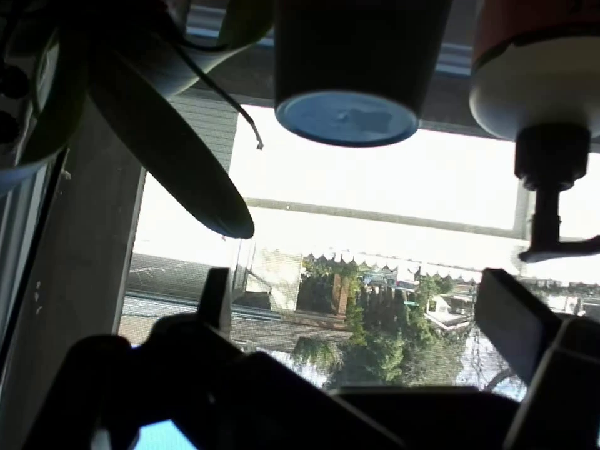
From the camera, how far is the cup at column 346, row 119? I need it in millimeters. 170 millimeters
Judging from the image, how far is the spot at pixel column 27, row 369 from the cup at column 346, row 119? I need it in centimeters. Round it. 23 centimeters
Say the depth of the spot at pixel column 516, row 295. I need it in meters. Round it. 0.14 meters
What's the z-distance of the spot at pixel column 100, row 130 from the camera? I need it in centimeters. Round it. 28 centimeters
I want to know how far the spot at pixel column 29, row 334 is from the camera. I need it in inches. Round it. 10 inches
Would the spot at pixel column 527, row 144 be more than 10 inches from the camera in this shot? no
